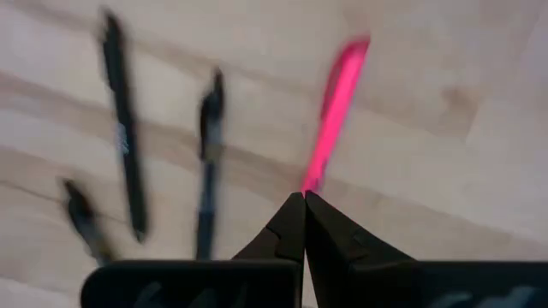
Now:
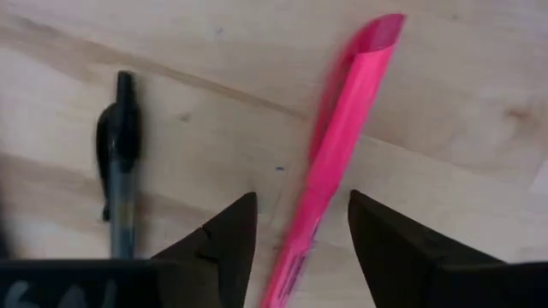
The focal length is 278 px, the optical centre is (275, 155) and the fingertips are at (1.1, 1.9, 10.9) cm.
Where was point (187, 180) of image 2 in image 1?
[250, 135]
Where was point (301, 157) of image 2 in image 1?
[316, 118]
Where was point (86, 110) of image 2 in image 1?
[193, 93]
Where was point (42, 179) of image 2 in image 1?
[165, 133]
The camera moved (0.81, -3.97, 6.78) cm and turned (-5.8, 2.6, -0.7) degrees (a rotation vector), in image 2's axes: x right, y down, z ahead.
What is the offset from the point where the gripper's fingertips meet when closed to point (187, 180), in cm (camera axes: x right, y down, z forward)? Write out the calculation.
Same point in image 1: (250, 135)
Lens distortion: small
Without the rotation = (250, 135) rotated by (5.8, -2.6, 0.7) degrees = (237, 106)
Disparity in y = 106 - 180 = -74 px
Pixels from centre = 106 - 155 = -49 px
Depth = (focal length * move down - pixels from centre * move ahead) / disparity = (278 * (-3.97) - (-49) * 6.78) / (-74) = (-1103.66 - (-332.22)) / (-74) = -771.44 / (-74) = 10.4 cm
Right of the camera = (x - centre x) * depth / focal length = (187 - 275) * 10.4 / 278 = -3.3 cm
Down from the camera = (y - centre y) * depth / focal length = (180 - 155) * 10.4 / 278 = 0.9 cm
From the fingertips = (right, down, depth) - fingertips = (-3.3, 0.9, 10.4) - (1.1, 1.9, 10.9) = (-4.4, -1.0, -0.5) cm
Would the fingertips close on that exact spot? maybe
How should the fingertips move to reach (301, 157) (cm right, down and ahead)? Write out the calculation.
Same point in image 1: (316, 118)
Lens distortion: small
Without the rotation = (316, 118) rotated by (5.8, -2.6, 0.7) degrees = (304, 90)
Disparity in y = 90 - 157 = -67 px
Pixels from centre = 90 - 155 = -65 px
Depth = (focal length * move down - pixels from centre * move ahead) / disparity = (278 * (-3.97) - (-65) * 6.78) / (-67) = (-1103.66 - (-440.7)) / (-67) = -662.96 / (-67) = 9.9 cm
Right of the camera = (x - centre x) * depth / focal length = (301 - 275) * 9.9 / 278 = 0.9 cm
Down from the camera = (y - centre y) * depth / focal length = (157 - 155) * 9.9 / 278 = 0.1 cm
From the fingertips = (right, down, depth) - fingertips = (0.9, 0.1, 9.9) - (1.1, 1.9, 10.9) = (-0.2, -1.8, -1.0) cm
Would the fingertips close on that exact spot? no
